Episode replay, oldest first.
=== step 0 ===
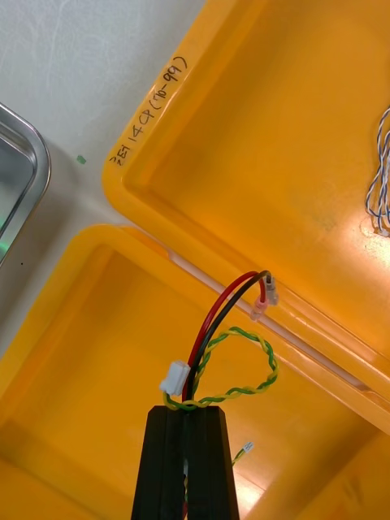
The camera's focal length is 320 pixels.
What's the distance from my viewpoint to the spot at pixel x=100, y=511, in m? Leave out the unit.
0.340
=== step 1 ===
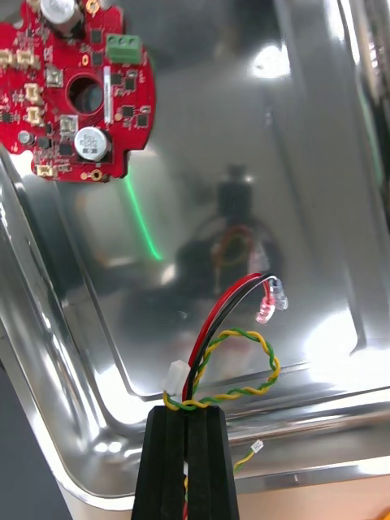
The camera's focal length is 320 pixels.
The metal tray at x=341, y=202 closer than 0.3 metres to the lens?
Yes
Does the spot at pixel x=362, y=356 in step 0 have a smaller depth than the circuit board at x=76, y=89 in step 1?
No
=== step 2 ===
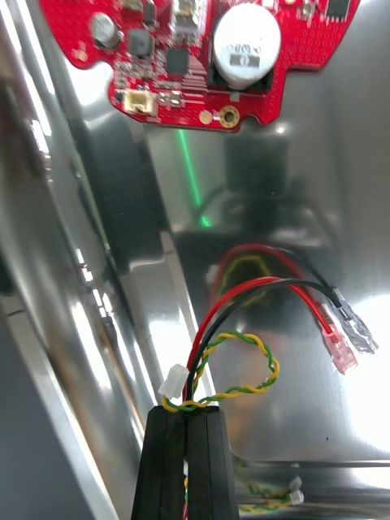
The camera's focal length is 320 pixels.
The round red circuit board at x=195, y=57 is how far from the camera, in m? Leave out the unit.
0.089
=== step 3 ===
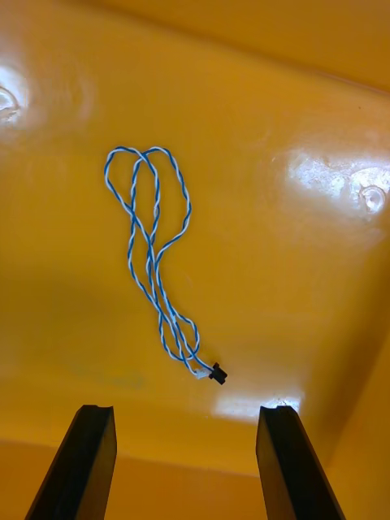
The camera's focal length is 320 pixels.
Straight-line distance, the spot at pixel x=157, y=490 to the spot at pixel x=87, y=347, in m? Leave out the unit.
0.110
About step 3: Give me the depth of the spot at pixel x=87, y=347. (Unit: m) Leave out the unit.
0.202
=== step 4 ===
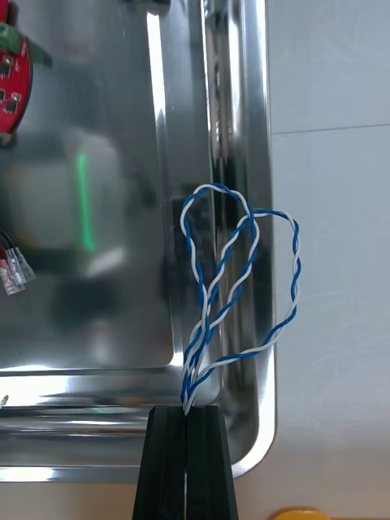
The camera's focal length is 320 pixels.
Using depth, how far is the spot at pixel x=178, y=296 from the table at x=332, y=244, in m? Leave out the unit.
0.096
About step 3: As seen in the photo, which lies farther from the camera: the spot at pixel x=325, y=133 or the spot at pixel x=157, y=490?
spot at pixel x=157, y=490
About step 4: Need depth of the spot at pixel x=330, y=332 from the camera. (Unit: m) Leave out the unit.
0.195
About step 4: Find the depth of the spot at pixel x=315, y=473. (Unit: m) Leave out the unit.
0.210
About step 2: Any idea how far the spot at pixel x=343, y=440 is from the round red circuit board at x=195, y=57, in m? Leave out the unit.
0.153
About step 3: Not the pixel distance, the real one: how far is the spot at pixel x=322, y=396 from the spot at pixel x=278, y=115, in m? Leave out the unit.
0.186
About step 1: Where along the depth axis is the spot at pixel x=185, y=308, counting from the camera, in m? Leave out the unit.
0.198
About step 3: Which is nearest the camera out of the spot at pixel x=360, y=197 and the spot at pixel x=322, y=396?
spot at pixel x=360, y=197
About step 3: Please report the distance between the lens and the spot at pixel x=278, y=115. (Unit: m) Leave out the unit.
0.168
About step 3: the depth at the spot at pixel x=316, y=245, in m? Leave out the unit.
0.189
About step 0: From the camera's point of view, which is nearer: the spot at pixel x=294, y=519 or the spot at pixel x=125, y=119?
spot at pixel x=125, y=119
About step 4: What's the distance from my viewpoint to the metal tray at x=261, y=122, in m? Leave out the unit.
0.151
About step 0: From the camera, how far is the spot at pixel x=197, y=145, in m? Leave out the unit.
0.268
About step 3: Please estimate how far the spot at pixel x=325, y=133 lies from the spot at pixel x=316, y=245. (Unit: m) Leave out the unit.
0.063
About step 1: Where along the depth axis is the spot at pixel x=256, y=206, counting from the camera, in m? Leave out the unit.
0.179
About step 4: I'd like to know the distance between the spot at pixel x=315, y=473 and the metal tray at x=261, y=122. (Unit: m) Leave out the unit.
0.221
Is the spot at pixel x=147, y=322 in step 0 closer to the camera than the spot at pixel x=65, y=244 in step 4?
No
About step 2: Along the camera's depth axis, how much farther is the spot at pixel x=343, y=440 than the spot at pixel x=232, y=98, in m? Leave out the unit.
0.041
